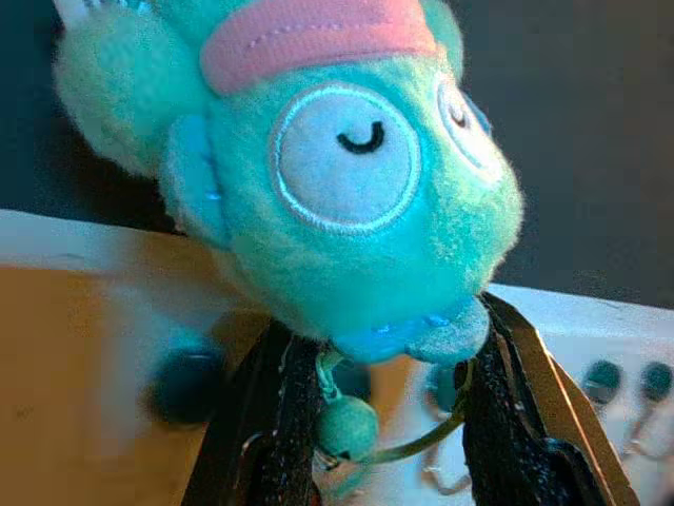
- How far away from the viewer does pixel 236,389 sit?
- ~75 mm.
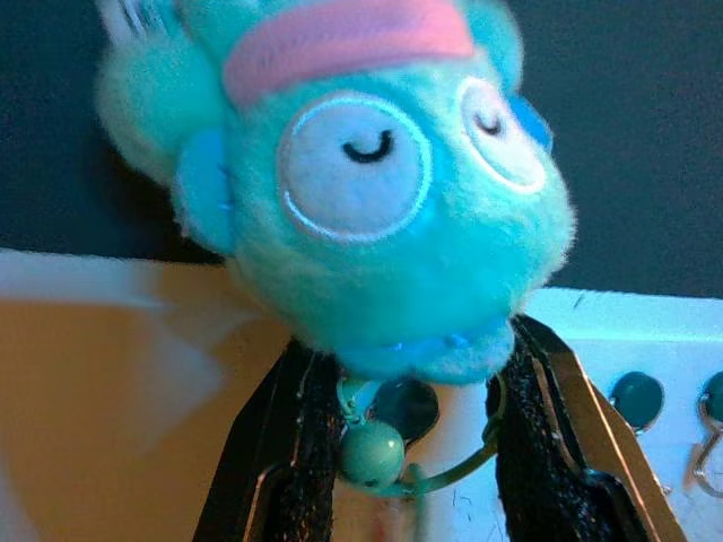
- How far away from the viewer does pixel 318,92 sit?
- ~67 mm.
